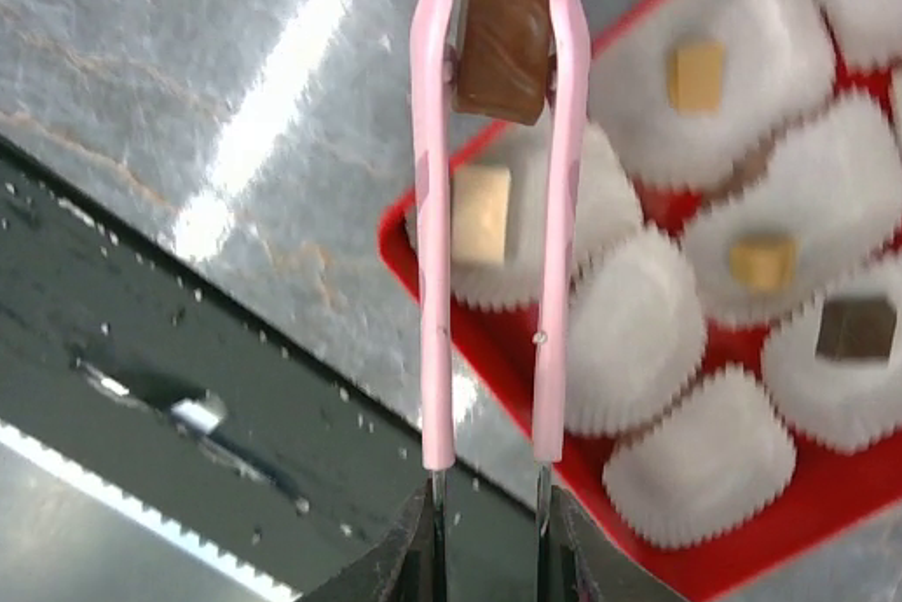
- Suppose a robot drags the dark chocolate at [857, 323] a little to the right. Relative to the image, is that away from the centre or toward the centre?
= away from the centre
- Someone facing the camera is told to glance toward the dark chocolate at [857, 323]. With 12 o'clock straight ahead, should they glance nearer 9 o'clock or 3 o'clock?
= 9 o'clock
